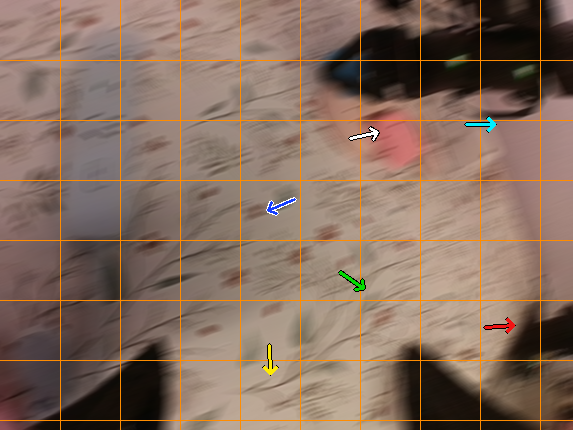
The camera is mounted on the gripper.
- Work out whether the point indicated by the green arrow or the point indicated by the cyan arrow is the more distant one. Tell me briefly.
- Probably the point indicated by the cyan arrow.
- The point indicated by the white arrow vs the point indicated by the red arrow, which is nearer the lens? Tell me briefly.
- The point indicated by the white arrow, it seems.
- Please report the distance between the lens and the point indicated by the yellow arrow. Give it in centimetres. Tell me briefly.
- Around 19.8cm.
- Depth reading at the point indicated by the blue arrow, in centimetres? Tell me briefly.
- Around 24.3cm.
